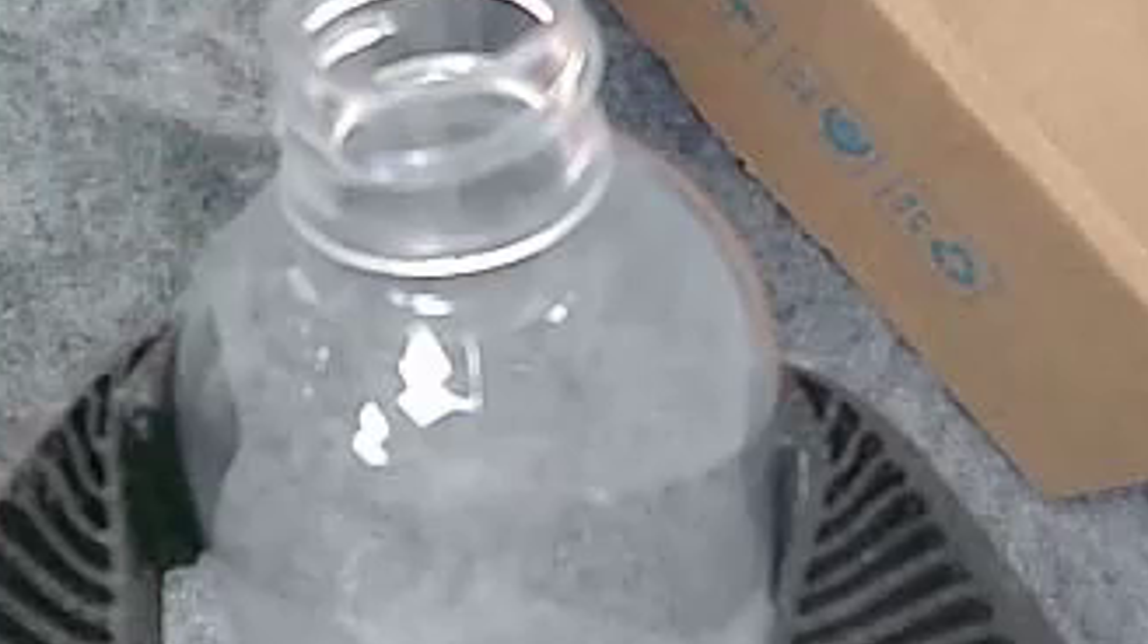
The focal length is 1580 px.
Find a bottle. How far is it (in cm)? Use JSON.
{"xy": [477, 348], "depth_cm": 11.4}
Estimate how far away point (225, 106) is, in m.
0.23
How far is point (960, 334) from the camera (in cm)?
23.0
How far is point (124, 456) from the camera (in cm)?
11.5
